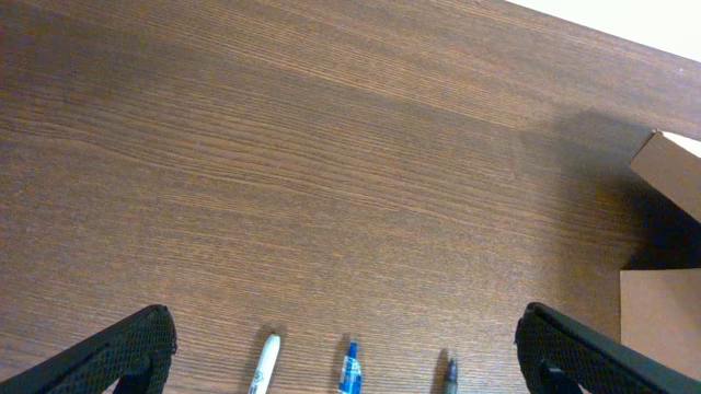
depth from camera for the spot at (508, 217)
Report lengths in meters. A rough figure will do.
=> 0.32 m.
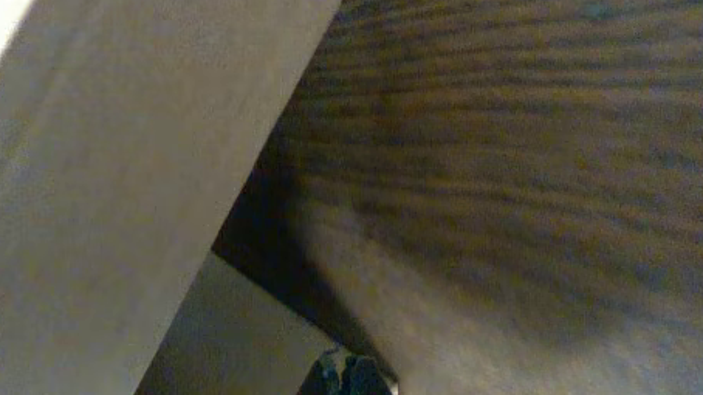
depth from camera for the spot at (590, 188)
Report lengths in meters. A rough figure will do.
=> 0.08 m.
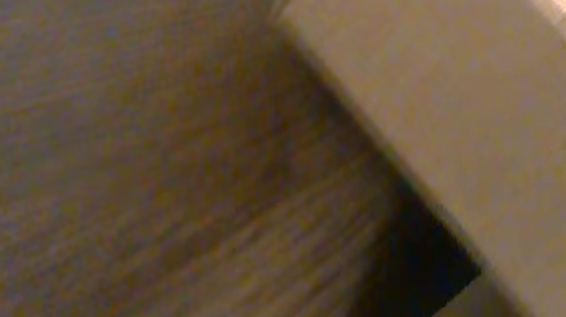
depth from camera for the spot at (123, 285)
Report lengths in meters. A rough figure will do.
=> 0.10 m.
